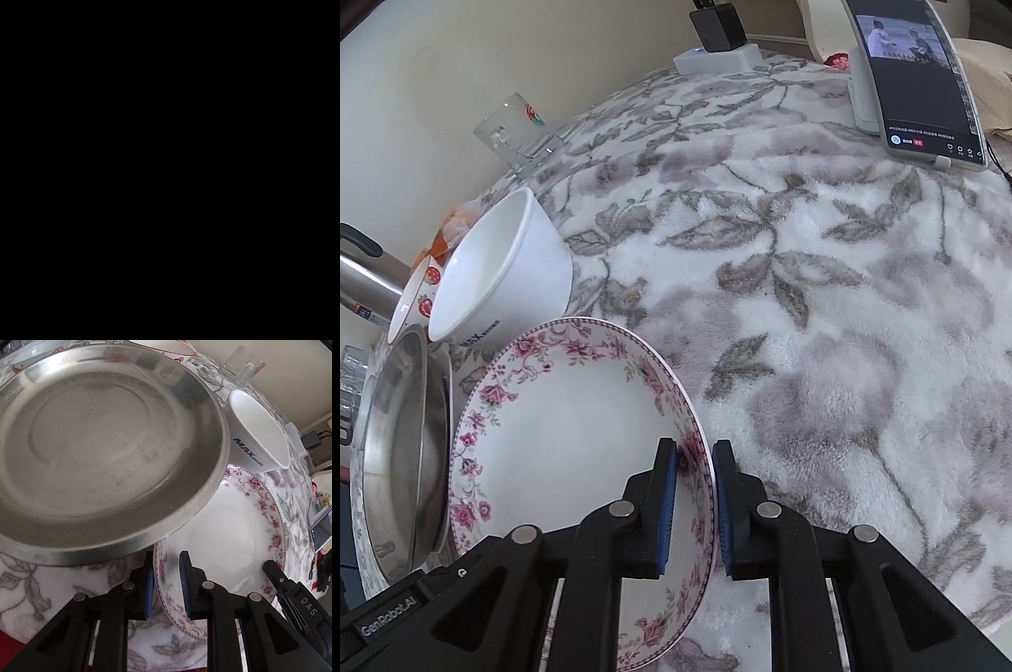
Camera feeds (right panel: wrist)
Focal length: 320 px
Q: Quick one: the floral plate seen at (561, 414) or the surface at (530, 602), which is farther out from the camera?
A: The floral plate seen at (561, 414)
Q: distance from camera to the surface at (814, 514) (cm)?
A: Approximately 9.6 centimeters
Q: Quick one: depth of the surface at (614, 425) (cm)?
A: Approximately 14.5 centimeters
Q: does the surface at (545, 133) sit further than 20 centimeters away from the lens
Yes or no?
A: Yes
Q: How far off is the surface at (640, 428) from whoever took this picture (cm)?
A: Approximately 13.6 centimeters
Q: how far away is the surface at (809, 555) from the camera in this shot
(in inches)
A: Approximately 2.1 inches
